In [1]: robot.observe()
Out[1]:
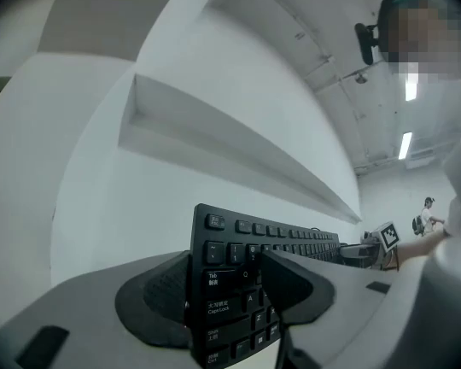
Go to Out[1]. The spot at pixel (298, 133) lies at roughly 68.6 cm from the camera.
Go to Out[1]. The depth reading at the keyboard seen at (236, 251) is 9.0 cm.
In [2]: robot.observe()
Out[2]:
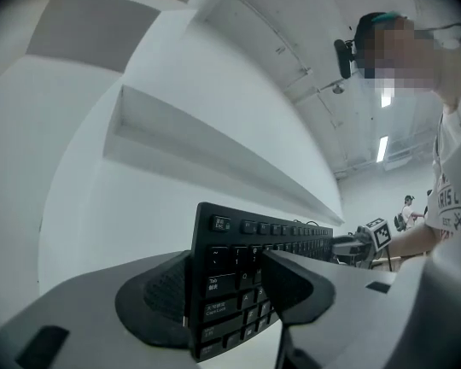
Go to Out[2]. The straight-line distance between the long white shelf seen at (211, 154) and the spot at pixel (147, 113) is 29.7 cm.
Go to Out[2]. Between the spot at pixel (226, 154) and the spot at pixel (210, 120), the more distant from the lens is the spot at pixel (226, 154).
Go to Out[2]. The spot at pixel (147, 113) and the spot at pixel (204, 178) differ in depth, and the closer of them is the spot at pixel (147, 113).
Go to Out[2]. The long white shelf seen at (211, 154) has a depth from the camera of 55.4 cm.
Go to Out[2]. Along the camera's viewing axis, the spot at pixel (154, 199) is 37.3 cm out.
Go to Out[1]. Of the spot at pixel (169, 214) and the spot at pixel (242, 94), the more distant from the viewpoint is the spot at pixel (242, 94).
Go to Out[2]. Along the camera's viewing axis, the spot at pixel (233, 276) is 9.4 cm out.
